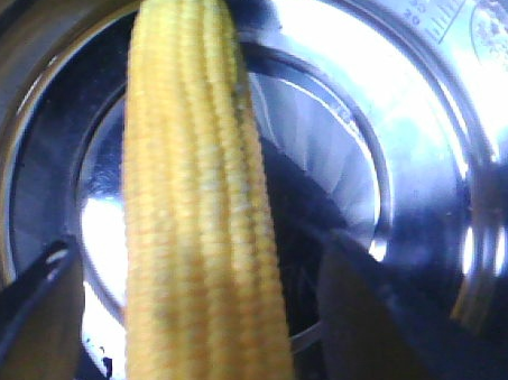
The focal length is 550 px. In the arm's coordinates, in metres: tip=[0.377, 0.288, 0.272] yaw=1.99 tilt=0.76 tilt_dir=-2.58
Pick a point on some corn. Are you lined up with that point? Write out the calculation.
Corn: at (206, 325)
Spot straight below the gripper: (213, 282)
Offset right in the image ≈ -0.002 m
Offset up in the image ≈ -0.010 m
Image right, in the arm's axes = (cos(yaw), sin(yaw)) = (cos(1.99), sin(1.99)) = (-0.407, 0.913)
Image up, in the arm's axes = (-sin(yaw), cos(yaw)) = (-0.913, -0.407)
Move = offset right · image right + offset up · image up = -0.002 · (-0.407, 0.913) + (-0.010) · (-0.913, -0.407) = (0.010, 0.002) m
Goal = tip + move = (0.377, 0.288) + (0.010, 0.002) = (0.387, 0.290) m
Length of the move = √(0.010² + 0.002²) = 0.010 m
Lined up (within 0.02 m)? 0.010 < 0.02, so yes
